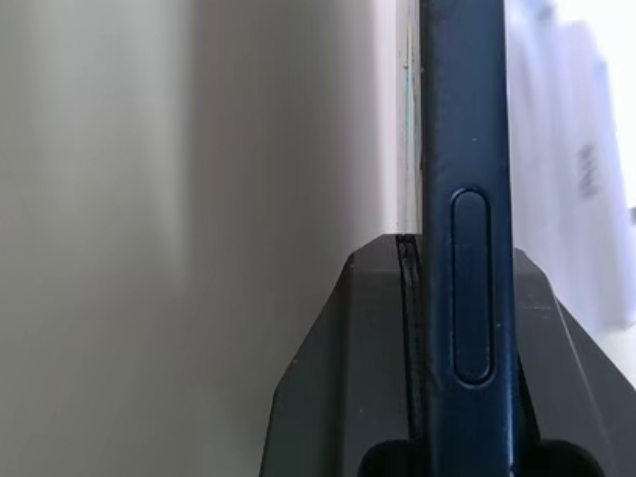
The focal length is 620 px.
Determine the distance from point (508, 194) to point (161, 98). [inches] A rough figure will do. 3 in
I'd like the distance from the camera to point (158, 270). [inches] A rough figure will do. 4 in
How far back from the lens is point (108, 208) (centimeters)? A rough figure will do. 10 cm
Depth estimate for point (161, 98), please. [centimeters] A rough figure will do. 12 cm
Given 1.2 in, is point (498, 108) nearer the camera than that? No
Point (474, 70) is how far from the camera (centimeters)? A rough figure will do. 6 cm
